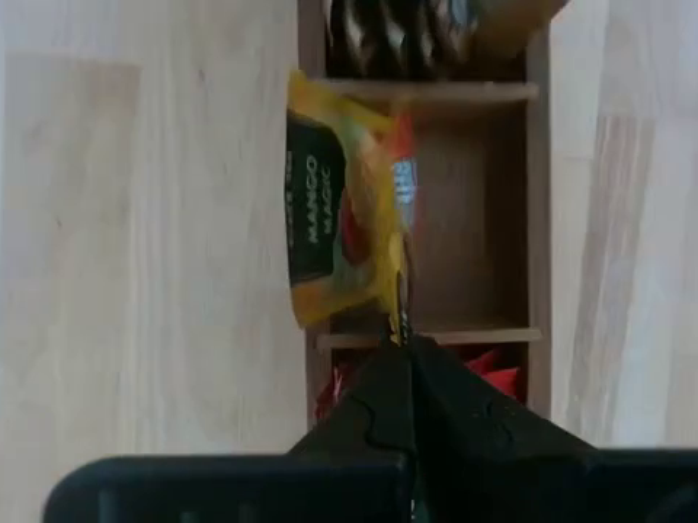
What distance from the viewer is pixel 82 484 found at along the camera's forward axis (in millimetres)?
35

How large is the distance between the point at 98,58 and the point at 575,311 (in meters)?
0.219

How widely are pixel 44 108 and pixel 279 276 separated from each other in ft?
0.363

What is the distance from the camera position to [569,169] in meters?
0.199

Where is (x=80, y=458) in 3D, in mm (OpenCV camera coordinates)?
(-107, 78, 187)

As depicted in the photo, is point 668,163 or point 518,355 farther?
point 668,163

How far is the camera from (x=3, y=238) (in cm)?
18.2

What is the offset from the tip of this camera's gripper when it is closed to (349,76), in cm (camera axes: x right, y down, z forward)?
(-1.2, -7.7, 3.5)

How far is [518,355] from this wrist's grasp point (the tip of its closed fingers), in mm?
62

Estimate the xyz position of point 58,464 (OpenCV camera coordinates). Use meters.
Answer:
(-0.115, 0.080, 0.186)

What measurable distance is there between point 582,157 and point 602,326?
0.074 metres

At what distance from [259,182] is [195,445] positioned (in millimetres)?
109

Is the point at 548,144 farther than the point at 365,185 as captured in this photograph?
Yes

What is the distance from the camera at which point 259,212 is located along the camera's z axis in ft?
0.621

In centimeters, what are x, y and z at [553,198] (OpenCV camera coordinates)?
(8.7, -2.7, 19.9)

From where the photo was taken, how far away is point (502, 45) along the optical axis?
0.462 feet

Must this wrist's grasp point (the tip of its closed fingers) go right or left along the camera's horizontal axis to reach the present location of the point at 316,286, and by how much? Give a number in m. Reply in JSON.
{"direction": "left", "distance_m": 0.020}

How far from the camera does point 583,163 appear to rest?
0.654ft

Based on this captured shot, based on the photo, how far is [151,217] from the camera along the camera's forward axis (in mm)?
186

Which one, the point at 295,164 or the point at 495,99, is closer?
the point at 295,164

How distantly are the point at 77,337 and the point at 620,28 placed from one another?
0.258 meters

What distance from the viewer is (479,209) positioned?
0.189 meters

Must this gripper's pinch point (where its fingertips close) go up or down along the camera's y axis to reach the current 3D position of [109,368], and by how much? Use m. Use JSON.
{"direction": "down", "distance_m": 0.022}

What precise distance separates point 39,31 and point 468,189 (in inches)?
6.94

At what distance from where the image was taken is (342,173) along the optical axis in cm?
11.1

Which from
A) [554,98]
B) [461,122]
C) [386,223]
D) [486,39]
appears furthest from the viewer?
[554,98]

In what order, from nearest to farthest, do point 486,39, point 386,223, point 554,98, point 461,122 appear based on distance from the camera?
point 386,223
point 486,39
point 461,122
point 554,98
